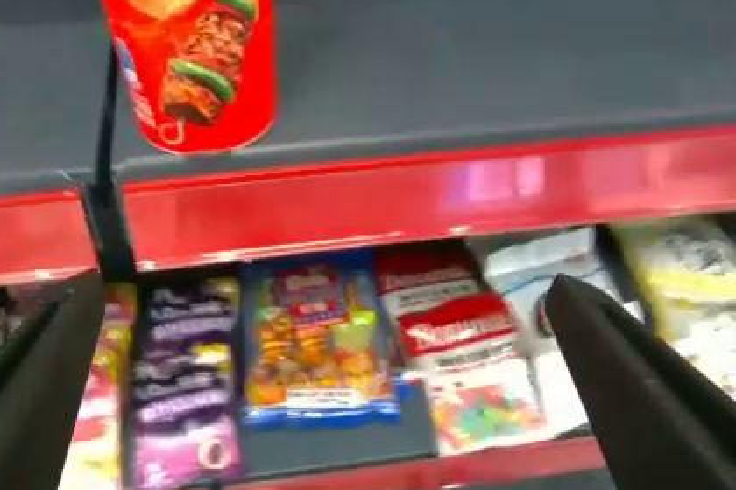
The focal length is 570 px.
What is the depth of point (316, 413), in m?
0.579
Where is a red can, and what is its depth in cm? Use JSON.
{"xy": [193, 63], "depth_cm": 21.3}
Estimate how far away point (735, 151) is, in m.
0.261
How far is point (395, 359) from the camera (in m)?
0.627
